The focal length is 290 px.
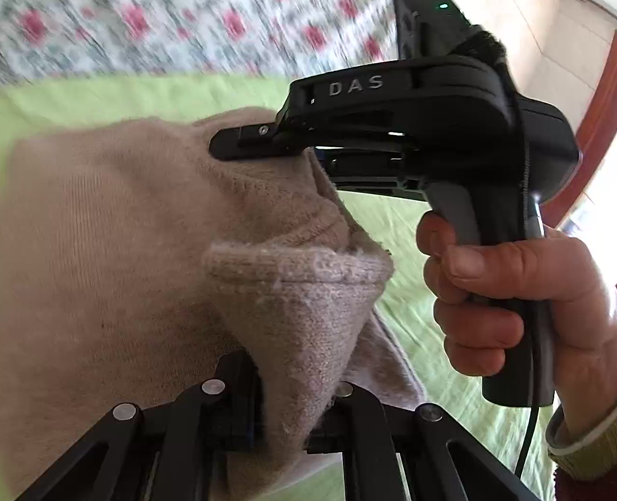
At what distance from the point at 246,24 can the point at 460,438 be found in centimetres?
47.0

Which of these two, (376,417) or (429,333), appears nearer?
(376,417)

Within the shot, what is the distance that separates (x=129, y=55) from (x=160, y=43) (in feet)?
0.144

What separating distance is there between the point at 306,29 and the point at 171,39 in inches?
8.58

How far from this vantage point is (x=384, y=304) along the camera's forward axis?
0.766 ft

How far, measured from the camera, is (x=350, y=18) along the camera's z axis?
39.8cm

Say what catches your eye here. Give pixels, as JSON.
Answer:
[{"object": "beige knitted garment", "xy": [103, 246]}]

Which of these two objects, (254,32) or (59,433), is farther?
(254,32)

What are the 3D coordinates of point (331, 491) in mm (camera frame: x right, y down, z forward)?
(18, 142, 129)

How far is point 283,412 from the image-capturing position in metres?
0.068

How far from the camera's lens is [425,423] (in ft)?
0.197

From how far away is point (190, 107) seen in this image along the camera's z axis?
28.3 centimetres

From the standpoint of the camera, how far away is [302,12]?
350 millimetres

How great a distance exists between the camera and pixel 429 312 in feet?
0.793

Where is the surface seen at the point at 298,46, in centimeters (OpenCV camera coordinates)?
(-0.7, -32.8, 38.5)

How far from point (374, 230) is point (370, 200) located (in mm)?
43

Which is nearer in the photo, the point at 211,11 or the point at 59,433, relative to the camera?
the point at 59,433

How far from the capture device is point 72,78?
21.2cm
